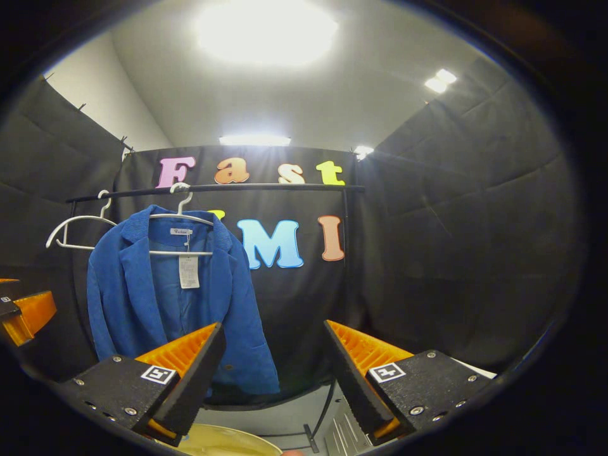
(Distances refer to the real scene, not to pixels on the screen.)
The direct distance between point (x=411, y=127) and point (x=237, y=335) works out to 1224 millimeters.
Straight-line distance, point (x=275, y=160) to point (x=306, y=280): 899 millimeters.
In this image, the depth of point (x=306, y=280) is roughly 1066 millimeters.
A string stretched from point (x=437, y=273) to point (x=185, y=142) would measure 3640 millimeters.
From the camera's viewpoint, the farther of point (x=185, y=142) and point (x=104, y=227) is point (x=185, y=142).
From where the picture was taken, point (x=437, y=273) is about 664 millimeters away.
